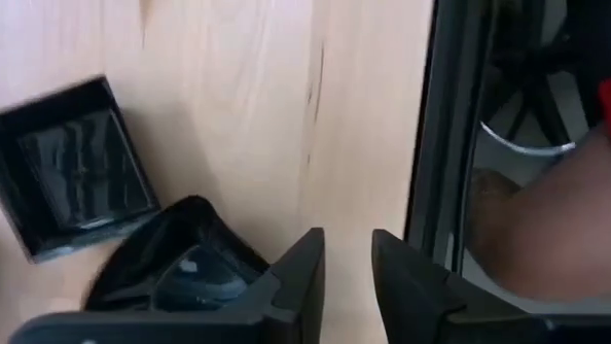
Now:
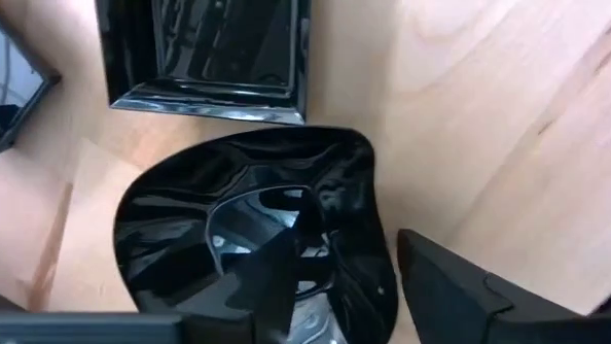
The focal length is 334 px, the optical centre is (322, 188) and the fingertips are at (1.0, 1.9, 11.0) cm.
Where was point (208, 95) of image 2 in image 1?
[101, 225]
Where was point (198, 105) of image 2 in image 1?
[96, 235]
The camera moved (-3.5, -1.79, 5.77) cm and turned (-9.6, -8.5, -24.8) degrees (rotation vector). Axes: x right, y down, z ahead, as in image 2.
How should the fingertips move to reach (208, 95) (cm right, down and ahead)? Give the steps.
Same point in image 1: (101, 225)
Lens distortion: small, but there's too little parallax to triangulate reliably
Depth by eye ≈ 10.2 cm
Right of the camera = (x − centre x) × depth ÷ focal length = (208 − 322) × 10.2 ÷ 334 = -3.5 cm
Down from the camera = (y − centre y) × depth ÷ focal length = (95 − 188) × 10.2 ÷ 334 = -2.8 cm
From the fingertips = (right, down, depth) − fingertips = (-3.5, -2.8, 10.2) − (1.0, 1.9, 11.0) = (-4.5, -4.7, -0.8) cm
Between the fingers? no
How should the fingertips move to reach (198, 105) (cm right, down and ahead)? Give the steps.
Same point in image 1: (96, 235)
Lens distortion: small, but there's too little parallax to triangulate reliably
Depth by eye ≈ 9.8 cm
Right of the camera = (x − centre x) × depth ÷ focal length = (198 − 322) × 9.8 ÷ 334 = -3.6 cm
Down from the camera = (y − centre y) × depth ÷ focal length = (105 − 188) × 9.8 ÷ 334 = -2.4 cm
From the fingertips = (right, down, depth) − fingertips = (-3.6, -2.4, 9.8) − (1.0, 1.9, 11.0) = (-4.6, -4.3, -1.2) cm
Between the fingers? no
